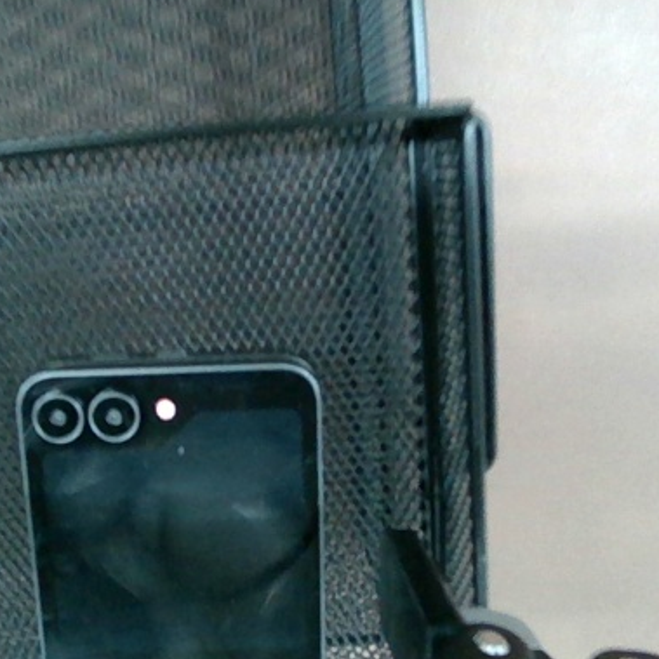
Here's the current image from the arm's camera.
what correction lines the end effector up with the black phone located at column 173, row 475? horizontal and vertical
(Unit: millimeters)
4 mm to the left and 18 mm up
